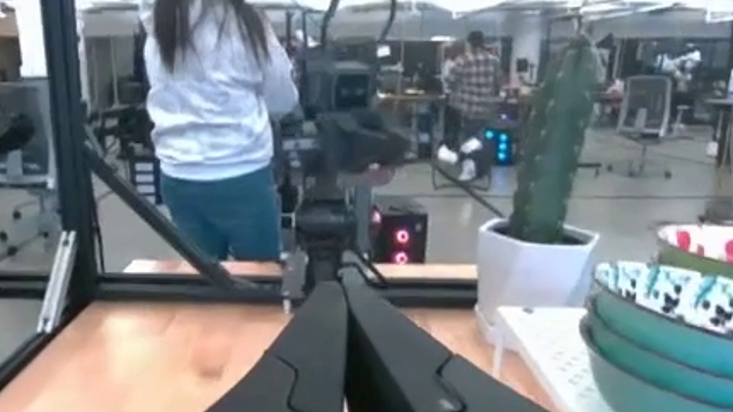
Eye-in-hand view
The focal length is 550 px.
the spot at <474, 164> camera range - 157.1 in
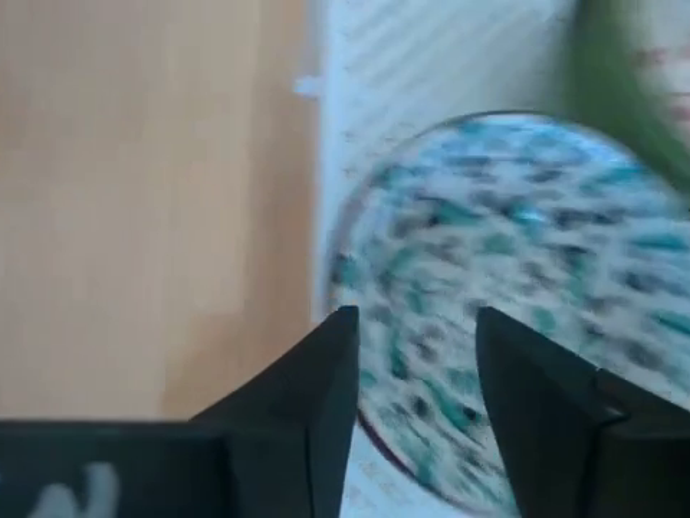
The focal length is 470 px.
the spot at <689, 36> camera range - 8.7 in
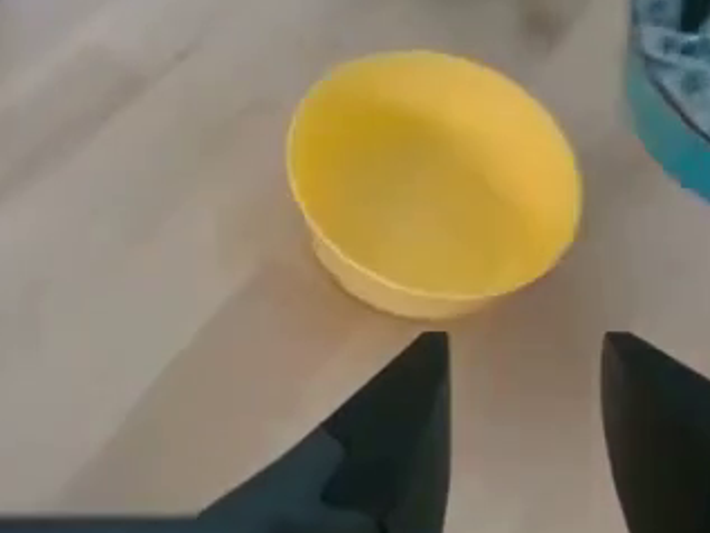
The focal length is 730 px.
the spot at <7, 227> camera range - 12.9 in
